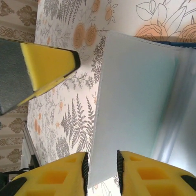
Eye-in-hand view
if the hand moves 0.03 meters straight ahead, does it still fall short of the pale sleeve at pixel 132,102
No
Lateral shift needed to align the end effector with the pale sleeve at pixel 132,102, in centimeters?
right 1.8
